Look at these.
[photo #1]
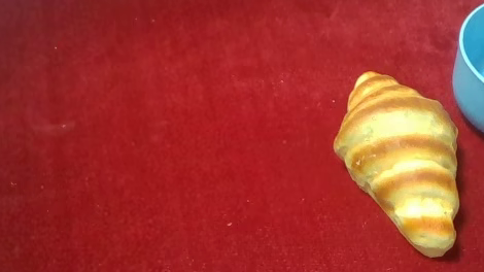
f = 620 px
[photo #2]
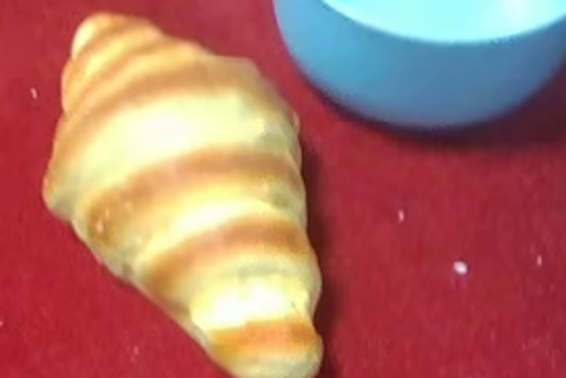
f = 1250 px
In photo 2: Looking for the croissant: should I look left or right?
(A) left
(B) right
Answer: (A) left
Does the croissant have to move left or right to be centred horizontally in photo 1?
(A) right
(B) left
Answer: (B) left
